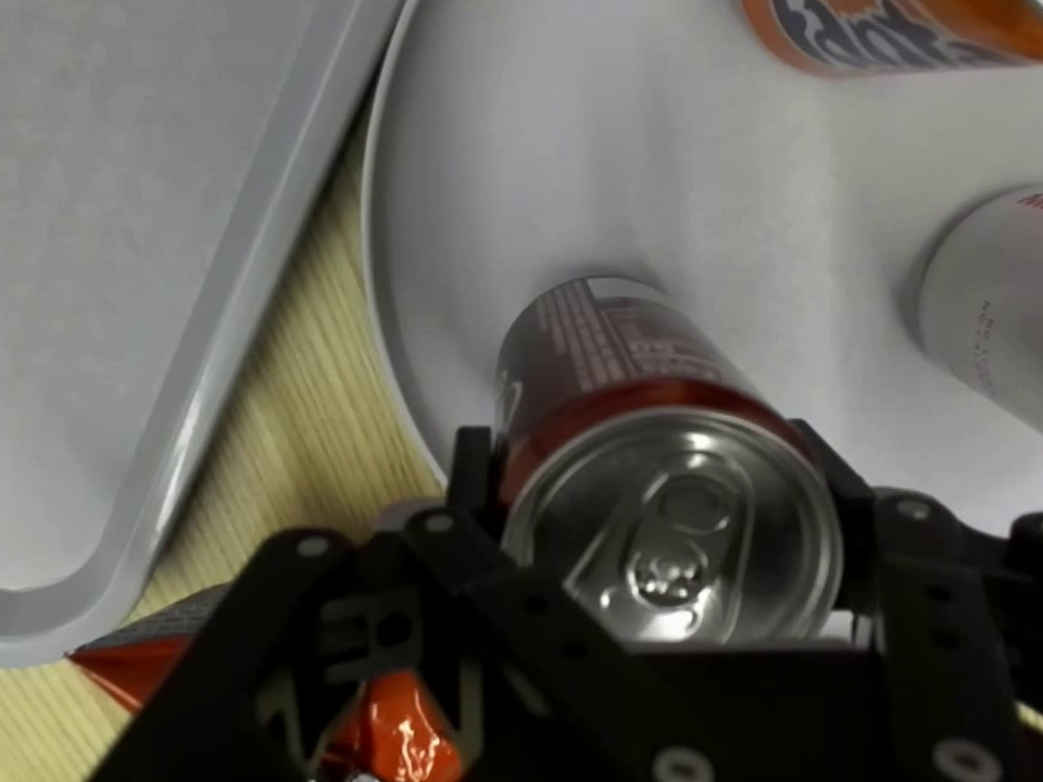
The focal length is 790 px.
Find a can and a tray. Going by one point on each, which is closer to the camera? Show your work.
Can: at (664, 492), depth ≈ 13.7 cm
Tray: at (601, 142), depth ≈ 21.0 cm
Depths: 13.7 < 21.0
Closer to the camera: can
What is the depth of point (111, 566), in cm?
25.0
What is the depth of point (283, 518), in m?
0.257
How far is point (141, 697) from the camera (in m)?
0.189
